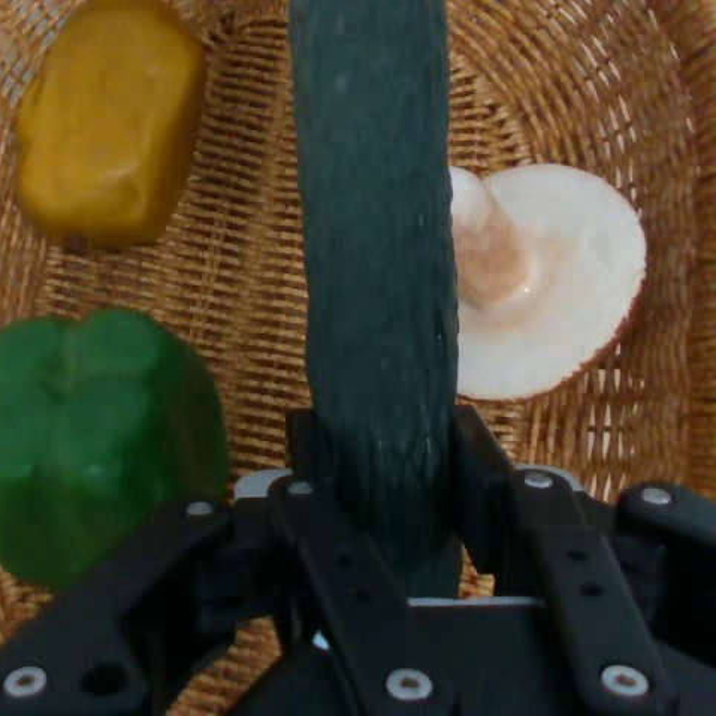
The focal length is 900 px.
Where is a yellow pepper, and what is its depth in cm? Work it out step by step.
Location: (108, 120)
Edge pixels: (20, 107), (196, 134)
Size in pixels = √((196 - 20)² + (134 - 107)²) = 178 px
Real size ≈ 5.8 cm
Distance from the camera = focal length · real size / size in pixels = 900 · 5.8 / 178 = 29.3 cm
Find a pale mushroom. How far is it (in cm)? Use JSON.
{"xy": [543, 290], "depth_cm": 25.5}
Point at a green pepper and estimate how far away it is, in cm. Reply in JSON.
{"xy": [91, 435], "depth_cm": 21.9}
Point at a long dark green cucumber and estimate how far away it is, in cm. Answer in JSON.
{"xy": [371, 254], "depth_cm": 16.7}
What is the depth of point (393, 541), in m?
0.18
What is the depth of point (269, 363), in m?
0.31
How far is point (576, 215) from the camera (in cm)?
25.9
